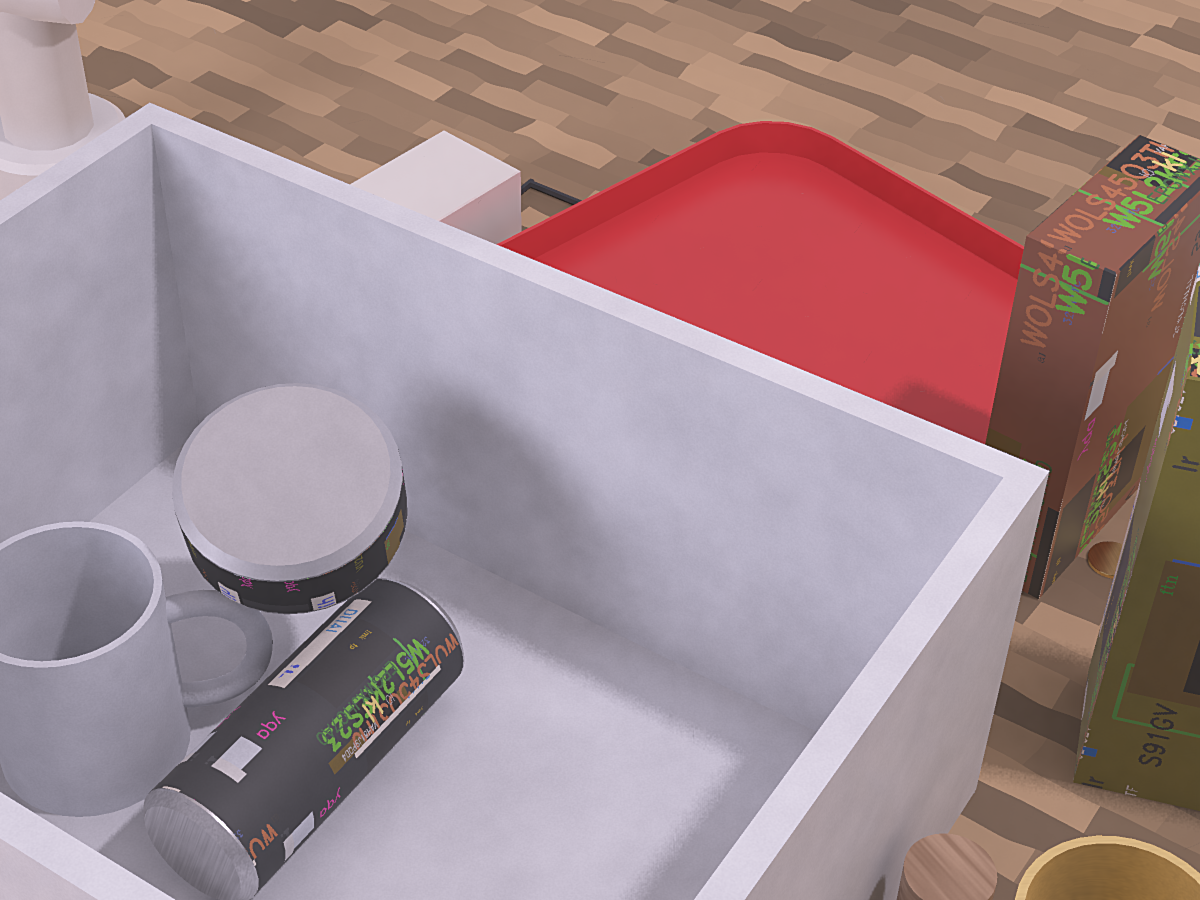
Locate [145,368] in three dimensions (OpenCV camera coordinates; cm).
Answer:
(-19.8, -3.6, 86.8)

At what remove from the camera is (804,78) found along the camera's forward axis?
1.161 m

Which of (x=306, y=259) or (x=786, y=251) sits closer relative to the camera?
(x=306, y=259)

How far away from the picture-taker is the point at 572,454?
2.558 ft

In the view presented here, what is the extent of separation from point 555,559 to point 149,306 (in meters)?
0.207

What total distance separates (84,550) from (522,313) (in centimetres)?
19.1

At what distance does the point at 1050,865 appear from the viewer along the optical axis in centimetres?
63.3

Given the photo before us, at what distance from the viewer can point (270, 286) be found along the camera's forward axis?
827mm

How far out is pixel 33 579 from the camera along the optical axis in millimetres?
762

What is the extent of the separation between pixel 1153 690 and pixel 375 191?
46.7 centimetres

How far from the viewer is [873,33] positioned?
1.200m

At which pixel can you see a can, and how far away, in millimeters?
(303, 740), 723 millimeters

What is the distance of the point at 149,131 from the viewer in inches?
31.87

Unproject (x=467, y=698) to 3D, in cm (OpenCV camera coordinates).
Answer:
(-5.4, 10.0, 80.4)

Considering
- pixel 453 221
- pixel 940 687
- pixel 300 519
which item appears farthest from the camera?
pixel 453 221

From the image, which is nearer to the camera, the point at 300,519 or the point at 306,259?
the point at 300,519

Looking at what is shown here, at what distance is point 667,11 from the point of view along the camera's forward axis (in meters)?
1.215

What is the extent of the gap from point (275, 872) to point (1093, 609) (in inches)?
14.31

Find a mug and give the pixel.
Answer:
[109,694]
